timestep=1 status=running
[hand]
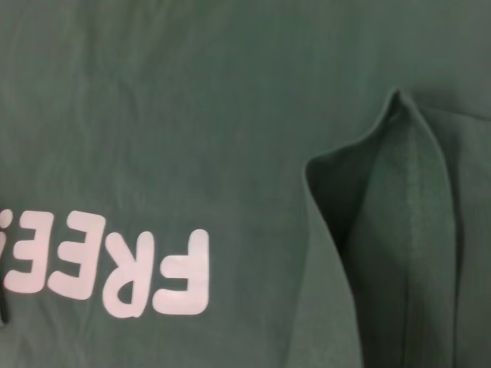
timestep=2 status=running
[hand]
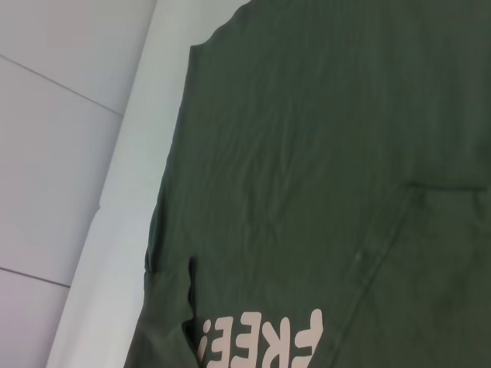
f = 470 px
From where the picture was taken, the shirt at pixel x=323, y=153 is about 43.8 centimeters away.
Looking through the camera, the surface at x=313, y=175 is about 43.8 centimeters away.
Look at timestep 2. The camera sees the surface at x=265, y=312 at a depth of 42.0 centimeters.
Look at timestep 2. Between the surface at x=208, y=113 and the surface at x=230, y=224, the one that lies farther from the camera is the surface at x=208, y=113.
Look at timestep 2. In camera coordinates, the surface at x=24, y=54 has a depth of 96.2 centimeters.
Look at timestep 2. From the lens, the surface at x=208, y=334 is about 47.8 centimeters away.
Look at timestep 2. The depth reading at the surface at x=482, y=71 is 33.1 centimeters.
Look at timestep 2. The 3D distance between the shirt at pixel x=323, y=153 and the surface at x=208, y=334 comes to 21.6 centimeters.
